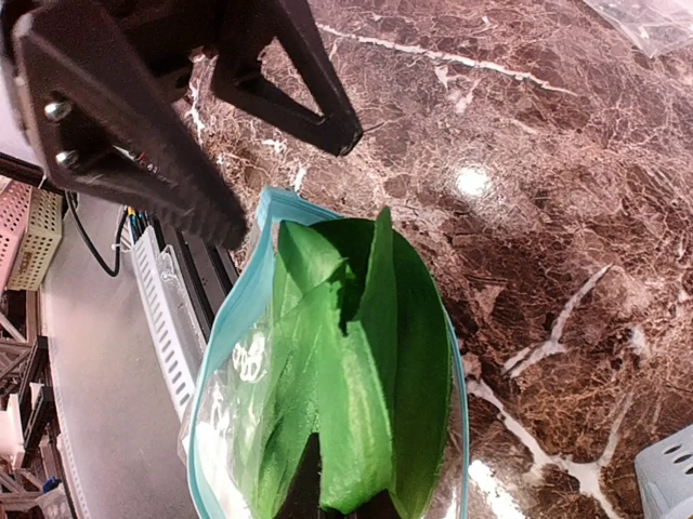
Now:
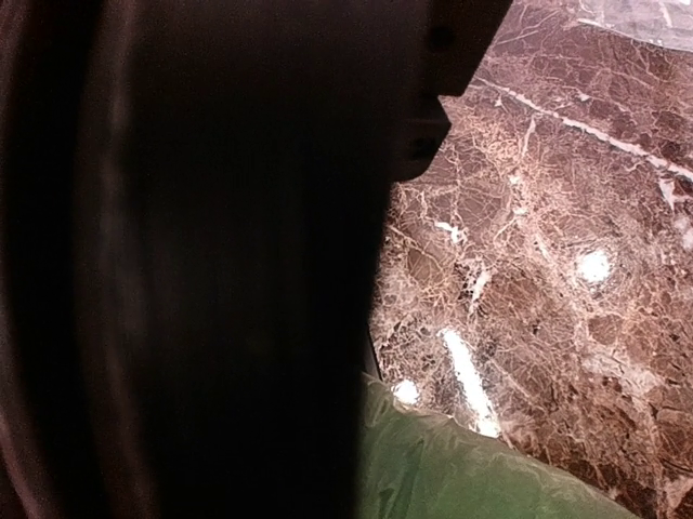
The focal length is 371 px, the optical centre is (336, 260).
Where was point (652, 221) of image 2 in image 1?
[429, 99]
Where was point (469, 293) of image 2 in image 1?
[291, 187]
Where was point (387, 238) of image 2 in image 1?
[227, 164]
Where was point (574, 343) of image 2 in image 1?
[374, 202]
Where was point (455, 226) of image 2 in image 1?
[277, 140]
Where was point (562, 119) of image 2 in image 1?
[358, 38]
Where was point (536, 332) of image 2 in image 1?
[344, 202]
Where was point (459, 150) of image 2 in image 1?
[278, 81]
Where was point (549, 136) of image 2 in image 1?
[347, 54]
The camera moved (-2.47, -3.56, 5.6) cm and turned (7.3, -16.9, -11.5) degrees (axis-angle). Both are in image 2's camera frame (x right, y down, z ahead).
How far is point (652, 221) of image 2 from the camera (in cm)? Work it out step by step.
Match in image 1: (429, 99)
Lens distortion: too large to triangulate
Depth by eye ≈ 14.1 cm
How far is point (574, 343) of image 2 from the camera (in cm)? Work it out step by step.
Match in image 1: (374, 202)
Lens distortion: too large to triangulate
Depth by eye ≈ 15.1 cm
